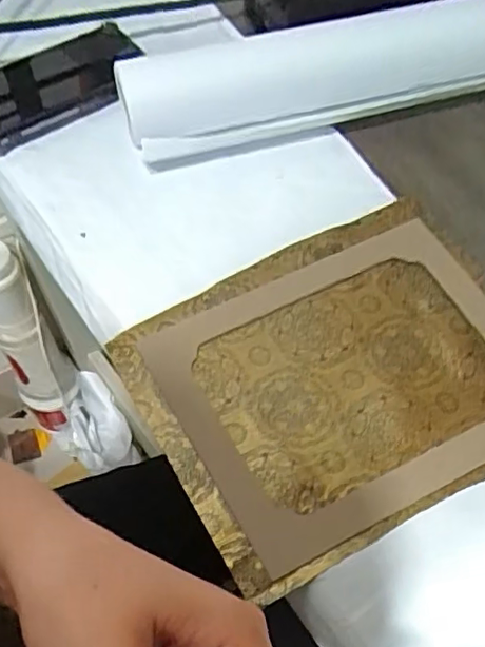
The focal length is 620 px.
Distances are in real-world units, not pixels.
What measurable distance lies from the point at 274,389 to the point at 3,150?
12.61 inches

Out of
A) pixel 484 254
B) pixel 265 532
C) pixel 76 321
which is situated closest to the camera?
pixel 265 532

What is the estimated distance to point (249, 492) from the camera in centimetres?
39.1

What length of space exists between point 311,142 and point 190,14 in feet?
0.538

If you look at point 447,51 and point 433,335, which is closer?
point 433,335

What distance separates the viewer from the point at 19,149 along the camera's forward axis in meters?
0.591

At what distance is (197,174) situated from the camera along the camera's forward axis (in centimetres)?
56.5

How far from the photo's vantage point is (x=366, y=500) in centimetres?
38.5

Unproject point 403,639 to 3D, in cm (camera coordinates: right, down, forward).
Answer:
(9.6, 18.8, 33.0)

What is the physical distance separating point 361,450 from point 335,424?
26 millimetres

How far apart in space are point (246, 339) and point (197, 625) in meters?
0.292

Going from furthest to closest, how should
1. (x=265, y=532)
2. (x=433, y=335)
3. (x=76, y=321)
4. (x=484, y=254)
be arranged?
1. (x=76, y=321)
2. (x=484, y=254)
3. (x=433, y=335)
4. (x=265, y=532)

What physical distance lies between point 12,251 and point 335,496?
77.2cm

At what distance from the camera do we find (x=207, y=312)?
0.479 m

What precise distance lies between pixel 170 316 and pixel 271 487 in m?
0.156

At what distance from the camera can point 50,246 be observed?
0.547 m

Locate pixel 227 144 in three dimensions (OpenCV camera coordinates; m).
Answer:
(-0.011, -0.133, 0.571)

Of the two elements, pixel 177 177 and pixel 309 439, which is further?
pixel 177 177

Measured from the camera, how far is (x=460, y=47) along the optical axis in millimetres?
597

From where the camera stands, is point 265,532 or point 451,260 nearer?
point 265,532

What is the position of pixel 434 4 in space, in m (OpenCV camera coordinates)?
(0.157, -0.239, 0.585)

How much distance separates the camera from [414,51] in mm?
592

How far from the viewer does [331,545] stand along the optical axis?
367 mm
